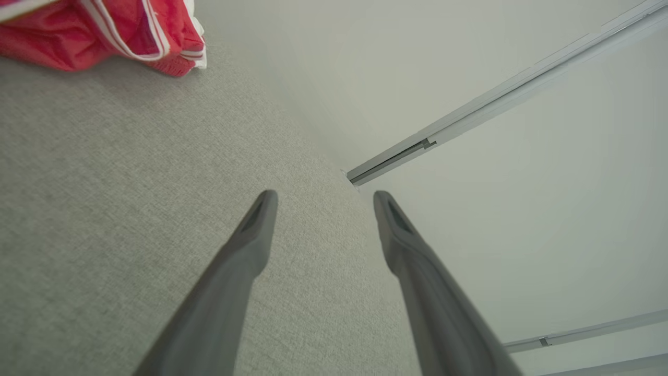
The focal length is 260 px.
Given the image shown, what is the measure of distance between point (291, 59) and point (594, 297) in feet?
4.301

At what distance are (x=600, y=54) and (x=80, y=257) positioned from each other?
0.889 meters

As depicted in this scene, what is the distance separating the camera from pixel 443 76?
24.09 inches

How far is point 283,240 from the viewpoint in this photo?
0.245m

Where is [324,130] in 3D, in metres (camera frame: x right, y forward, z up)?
(-0.022, 0.734, 0.142)

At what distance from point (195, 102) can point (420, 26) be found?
533mm

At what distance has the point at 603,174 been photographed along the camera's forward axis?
66.3cm

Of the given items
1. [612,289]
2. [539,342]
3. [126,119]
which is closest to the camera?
[126,119]

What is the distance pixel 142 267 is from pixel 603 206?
105.8 centimetres

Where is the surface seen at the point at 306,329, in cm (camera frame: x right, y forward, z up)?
(-2.2, 21.9, -12.8)

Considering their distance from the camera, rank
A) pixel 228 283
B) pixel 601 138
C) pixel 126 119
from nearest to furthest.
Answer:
pixel 228 283 < pixel 126 119 < pixel 601 138

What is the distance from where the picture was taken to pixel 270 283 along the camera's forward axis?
213 millimetres

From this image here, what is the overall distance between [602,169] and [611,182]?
5.5cm

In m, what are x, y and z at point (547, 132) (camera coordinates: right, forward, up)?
(0.549, 0.639, 0.121)

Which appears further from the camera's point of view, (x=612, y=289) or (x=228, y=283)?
(x=612, y=289)

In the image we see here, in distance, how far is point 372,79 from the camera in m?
0.641

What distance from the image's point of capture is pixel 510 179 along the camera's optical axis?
72.1 centimetres

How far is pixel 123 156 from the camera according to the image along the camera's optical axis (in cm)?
16.9

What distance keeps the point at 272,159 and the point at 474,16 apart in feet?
1.821

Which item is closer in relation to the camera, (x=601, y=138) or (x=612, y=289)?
(x=601, y=138)

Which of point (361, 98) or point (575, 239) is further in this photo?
point (575, 239)

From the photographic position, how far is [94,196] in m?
0.147

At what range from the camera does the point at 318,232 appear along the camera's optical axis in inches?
11.66
